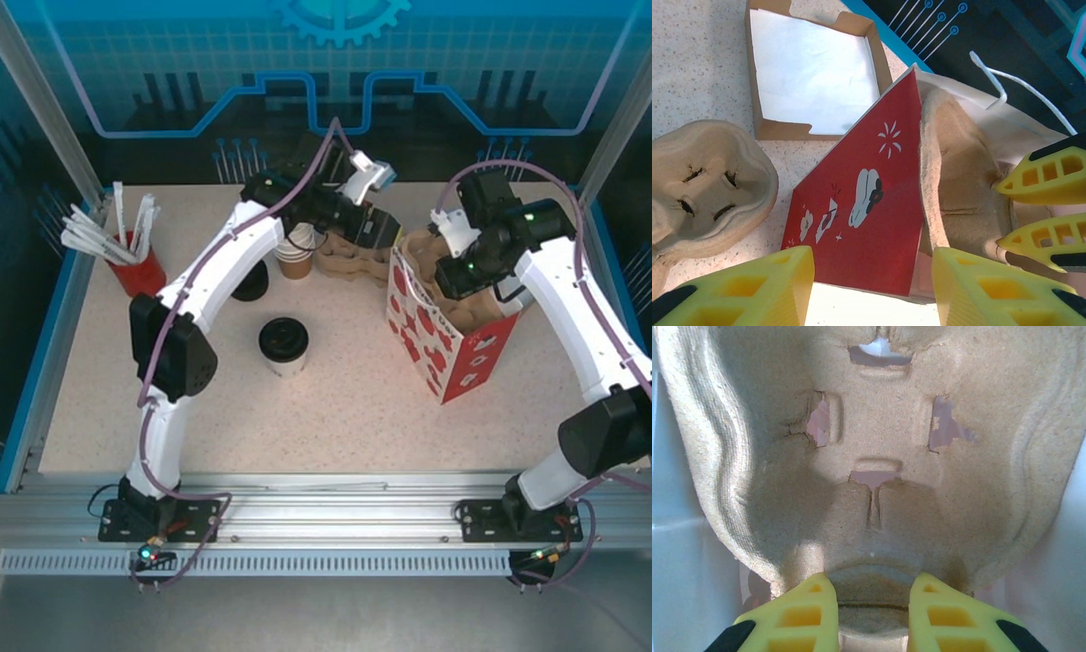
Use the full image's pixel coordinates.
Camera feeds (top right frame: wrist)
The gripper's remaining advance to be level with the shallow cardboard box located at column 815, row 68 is 362 millimeters.
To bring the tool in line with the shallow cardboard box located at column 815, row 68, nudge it left.
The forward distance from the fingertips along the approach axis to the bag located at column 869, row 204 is 51 millimeters.
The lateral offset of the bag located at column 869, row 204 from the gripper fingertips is 2 millimeters to the left.
